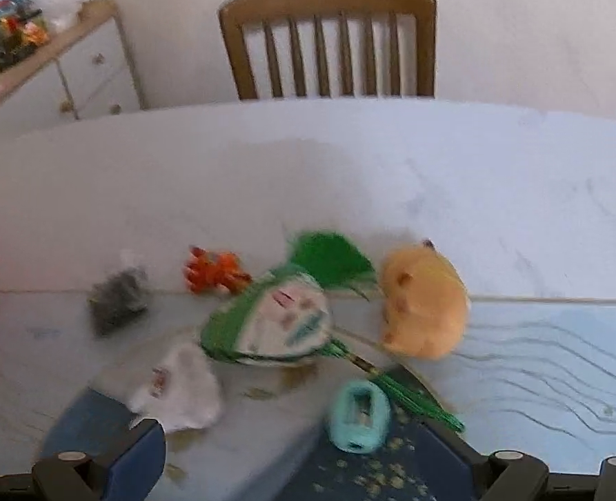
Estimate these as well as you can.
distance from camera to the surface at column 184, row 45?

1181 mm

Taking depth into account, what's the distance between the surface at column 239, row 79 and the surface at column 184, row 45?

221 mm

From where this photo was taken, how far away is the surface at column 5, row 264?

406 mm

Guess how far the surface at column 36, row 292 is from the lens.

371 mm

Distance of the surface at column 239, row 79 from the lens?

1088 mm

How far is the surface at column 101, row 240 from where the picture was taken?

409 mm

Is the surface at column 517, row 183 or the surface at column 454, row 344 the nearer one?

The surface at column 454, row 344

Any idea how far the surface at column 36, row 292 is from the surface at column 5, row 264?

68 mm

